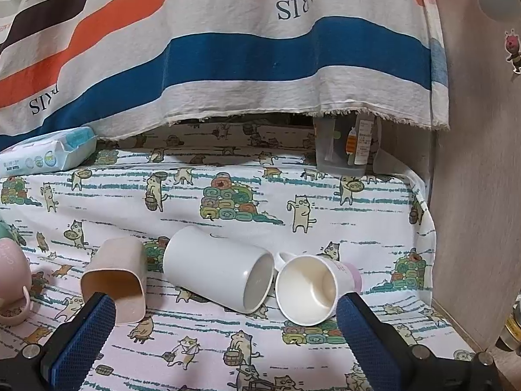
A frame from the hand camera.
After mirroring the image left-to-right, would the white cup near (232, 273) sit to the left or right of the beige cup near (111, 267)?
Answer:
Left
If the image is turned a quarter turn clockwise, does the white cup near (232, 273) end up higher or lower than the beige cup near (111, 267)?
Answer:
Lower
